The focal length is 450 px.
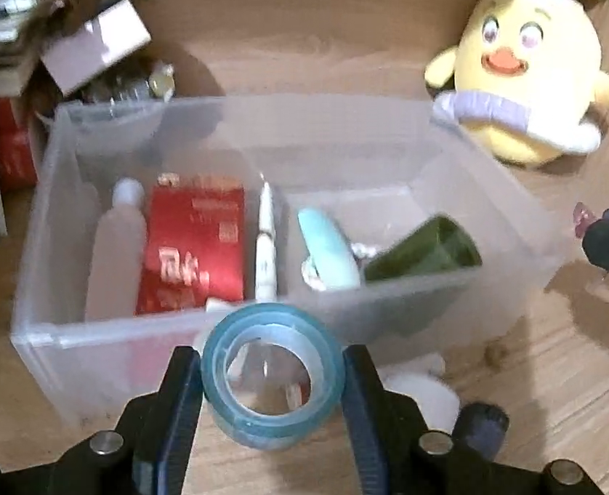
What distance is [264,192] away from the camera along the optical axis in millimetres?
296

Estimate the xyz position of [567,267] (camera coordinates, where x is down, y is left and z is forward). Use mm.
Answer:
(16, -212, 316)

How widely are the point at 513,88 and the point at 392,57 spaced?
0.456ft

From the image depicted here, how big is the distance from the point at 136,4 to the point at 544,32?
346 mm

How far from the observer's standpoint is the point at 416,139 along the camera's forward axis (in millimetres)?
324

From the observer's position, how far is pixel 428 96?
481 millimetres

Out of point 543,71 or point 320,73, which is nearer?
point 543,71

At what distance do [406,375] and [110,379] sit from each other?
0.124 m

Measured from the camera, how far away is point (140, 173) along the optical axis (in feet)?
0.892

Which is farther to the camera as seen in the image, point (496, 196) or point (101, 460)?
point (496, 196)

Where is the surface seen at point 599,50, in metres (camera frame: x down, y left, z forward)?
(-0.182, -0.280, 0.322)

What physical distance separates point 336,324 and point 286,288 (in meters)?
0.079

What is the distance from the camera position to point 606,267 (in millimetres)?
147

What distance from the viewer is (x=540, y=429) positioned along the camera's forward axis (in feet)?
0.692

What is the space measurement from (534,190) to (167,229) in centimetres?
33.8

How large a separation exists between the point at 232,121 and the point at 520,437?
0.250 metres

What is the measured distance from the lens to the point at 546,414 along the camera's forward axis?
217 millimetres

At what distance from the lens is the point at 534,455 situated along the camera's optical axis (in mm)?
198

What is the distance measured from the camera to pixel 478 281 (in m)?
0.185

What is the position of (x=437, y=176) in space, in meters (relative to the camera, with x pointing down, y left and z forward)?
(-0.052, -0.098, 0.314)

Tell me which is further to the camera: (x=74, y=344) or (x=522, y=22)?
(x=522, y=22)

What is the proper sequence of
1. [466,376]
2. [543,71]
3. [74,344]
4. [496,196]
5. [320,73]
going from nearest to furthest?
1. [74,344]
2. [466,376]
3. [496,196]
4. [543,71]
5. [320,73]

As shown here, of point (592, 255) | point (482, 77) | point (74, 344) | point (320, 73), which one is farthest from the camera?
point (320, 73)
